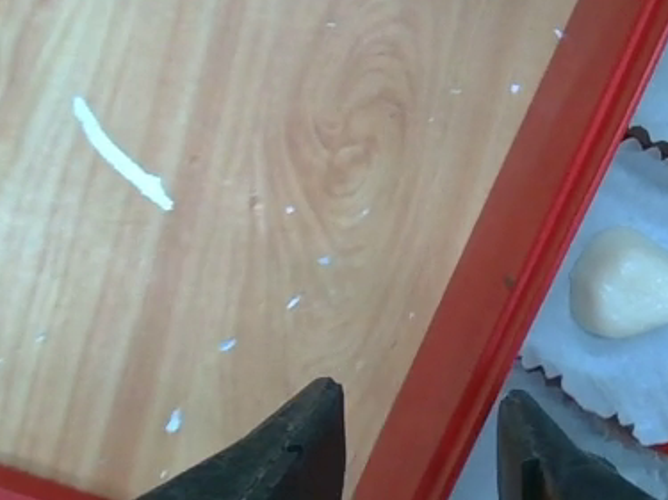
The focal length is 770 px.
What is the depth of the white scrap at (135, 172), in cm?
18.0
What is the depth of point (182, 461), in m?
0.21
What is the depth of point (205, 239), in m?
0.20
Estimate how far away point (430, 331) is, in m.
0.21
